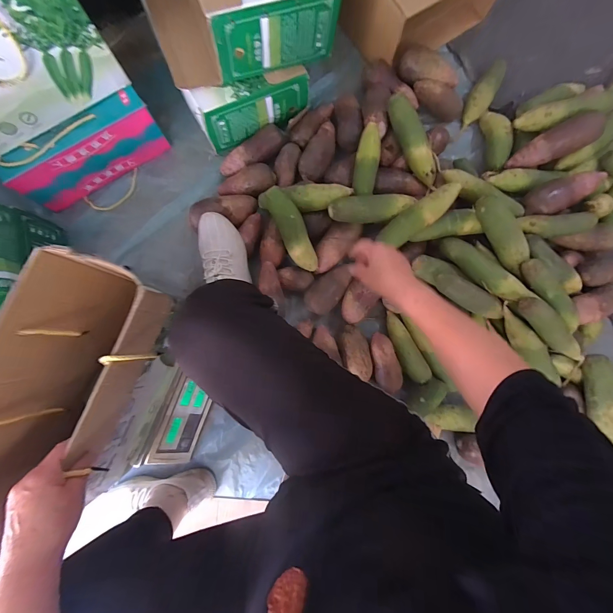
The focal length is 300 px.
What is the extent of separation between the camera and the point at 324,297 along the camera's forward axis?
701 mm

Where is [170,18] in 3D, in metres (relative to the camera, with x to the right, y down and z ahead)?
(-0.308, -0.655, 0.672)

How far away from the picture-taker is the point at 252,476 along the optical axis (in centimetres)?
69.8

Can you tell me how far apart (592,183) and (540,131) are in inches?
7.26

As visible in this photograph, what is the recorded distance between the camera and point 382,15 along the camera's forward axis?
2.263 ft

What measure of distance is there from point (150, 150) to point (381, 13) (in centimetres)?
64.1

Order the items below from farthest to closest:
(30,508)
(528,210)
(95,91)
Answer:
(528,210) > (95,91) > (30,508)

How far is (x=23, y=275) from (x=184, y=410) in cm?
41.1

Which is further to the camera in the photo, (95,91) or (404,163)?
(404,163)

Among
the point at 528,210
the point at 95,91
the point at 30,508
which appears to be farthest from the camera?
the point at 528,210

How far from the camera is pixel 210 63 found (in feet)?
2.24

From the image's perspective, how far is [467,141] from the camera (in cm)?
81.8

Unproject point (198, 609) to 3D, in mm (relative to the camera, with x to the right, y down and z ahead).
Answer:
(-140, 392, 382)

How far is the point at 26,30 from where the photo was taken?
48.5 centimetres

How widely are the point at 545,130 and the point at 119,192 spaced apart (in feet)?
3.54

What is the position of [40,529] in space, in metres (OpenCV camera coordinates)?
(-0.263, 0.221, 0.293)

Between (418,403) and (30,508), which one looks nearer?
(30,508)

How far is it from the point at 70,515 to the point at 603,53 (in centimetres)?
153.9

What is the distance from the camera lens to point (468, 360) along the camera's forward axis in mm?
318

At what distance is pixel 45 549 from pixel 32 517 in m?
0.03

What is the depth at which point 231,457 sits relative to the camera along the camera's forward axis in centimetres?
69.9

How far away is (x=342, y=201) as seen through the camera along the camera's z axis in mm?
644
